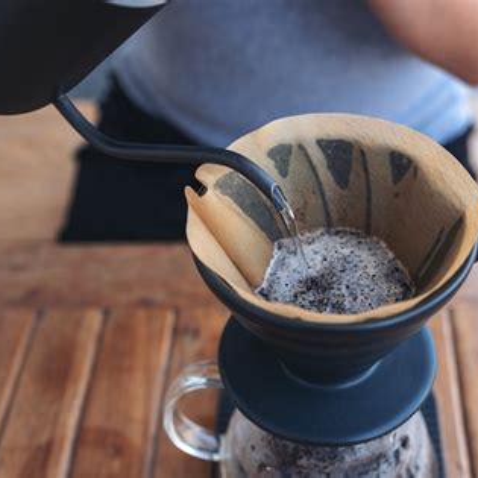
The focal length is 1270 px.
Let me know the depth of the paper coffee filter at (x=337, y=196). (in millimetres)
535 millimetres, roughly.

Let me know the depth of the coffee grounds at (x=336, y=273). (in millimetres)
528 millimetres, roughly.

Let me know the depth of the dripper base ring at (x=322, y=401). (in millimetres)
521 millimetres, roughly.

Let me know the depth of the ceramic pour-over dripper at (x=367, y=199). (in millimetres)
535 millimetres, roughly.

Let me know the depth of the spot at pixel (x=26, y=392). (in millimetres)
636 millimetres, roughly.

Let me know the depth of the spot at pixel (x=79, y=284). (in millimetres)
694 millimetres, roughly.

